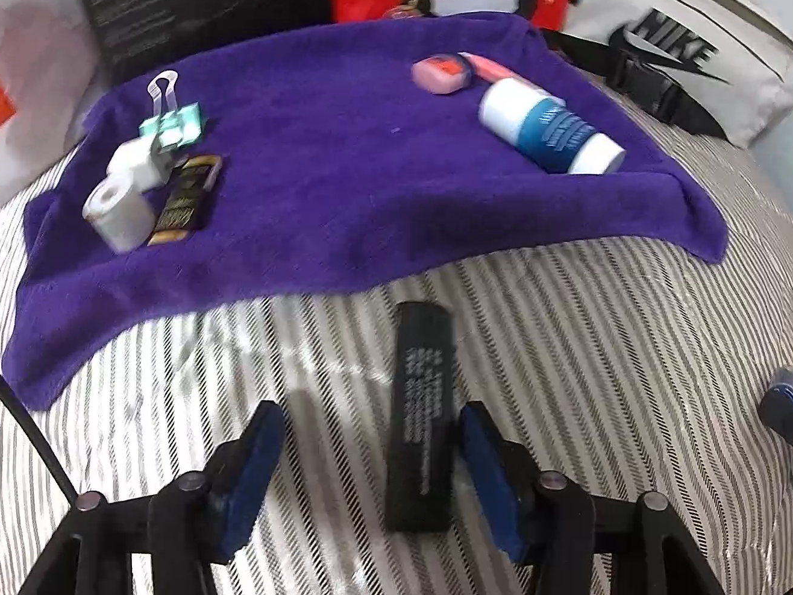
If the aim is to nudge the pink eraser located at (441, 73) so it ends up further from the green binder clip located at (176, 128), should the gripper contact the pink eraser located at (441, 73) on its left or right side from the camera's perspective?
Left.
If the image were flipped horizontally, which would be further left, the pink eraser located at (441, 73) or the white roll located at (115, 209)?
The pink eraser.
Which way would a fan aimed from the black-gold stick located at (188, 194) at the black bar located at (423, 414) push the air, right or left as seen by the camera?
Right.
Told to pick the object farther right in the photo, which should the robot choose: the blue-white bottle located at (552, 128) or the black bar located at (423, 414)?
The blue-white bottle.
